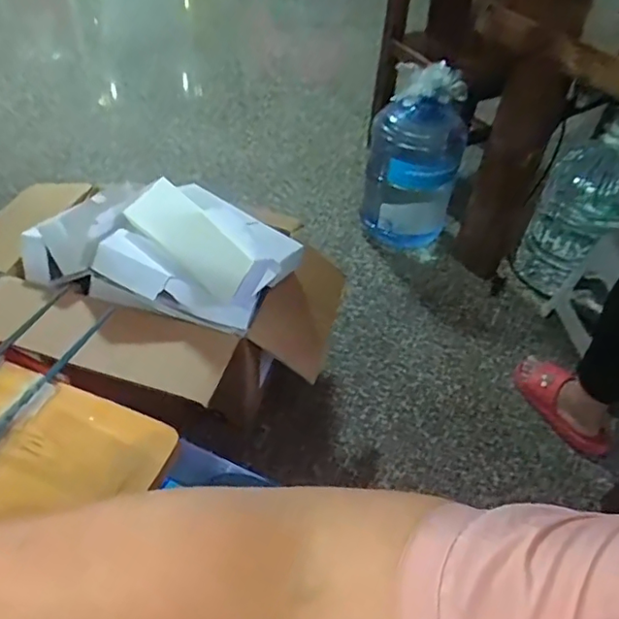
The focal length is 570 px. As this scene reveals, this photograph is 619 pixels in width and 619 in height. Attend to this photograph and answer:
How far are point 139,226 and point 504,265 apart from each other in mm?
1143

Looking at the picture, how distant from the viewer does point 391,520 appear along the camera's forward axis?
307mm

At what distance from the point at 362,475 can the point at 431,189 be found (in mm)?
801

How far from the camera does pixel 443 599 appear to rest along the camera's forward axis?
26.6 cm

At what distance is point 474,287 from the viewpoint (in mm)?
1634

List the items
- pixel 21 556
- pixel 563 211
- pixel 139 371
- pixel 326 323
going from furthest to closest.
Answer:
pixel 563 211 > pixel 326 323 > pixel 139 371 > pixel 21 556

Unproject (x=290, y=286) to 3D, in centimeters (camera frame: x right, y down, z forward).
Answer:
(-3.9, -4.7, 117.7)

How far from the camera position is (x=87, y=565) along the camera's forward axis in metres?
0.28

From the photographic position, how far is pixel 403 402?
4.419 ft

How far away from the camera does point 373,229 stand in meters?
1.74

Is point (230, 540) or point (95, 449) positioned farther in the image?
point (95, 449)

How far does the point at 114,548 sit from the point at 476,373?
1.27 metres

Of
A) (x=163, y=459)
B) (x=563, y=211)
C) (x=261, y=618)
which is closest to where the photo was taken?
(x=261, y=618)

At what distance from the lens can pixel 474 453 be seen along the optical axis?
4.120ft

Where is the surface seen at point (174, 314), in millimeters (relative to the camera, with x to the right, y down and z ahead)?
(-236, 9, 1003)

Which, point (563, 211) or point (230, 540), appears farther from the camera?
point (563, 211)

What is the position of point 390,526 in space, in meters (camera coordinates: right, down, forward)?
(0.043, 0.115, 0.304)

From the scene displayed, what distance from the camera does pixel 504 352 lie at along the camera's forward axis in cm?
147.8

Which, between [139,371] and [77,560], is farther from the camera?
[139,371]

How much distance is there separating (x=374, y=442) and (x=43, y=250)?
0.77m

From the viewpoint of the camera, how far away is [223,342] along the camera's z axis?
1.05 metres

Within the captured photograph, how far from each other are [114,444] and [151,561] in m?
0.13

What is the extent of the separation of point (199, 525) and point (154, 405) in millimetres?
888
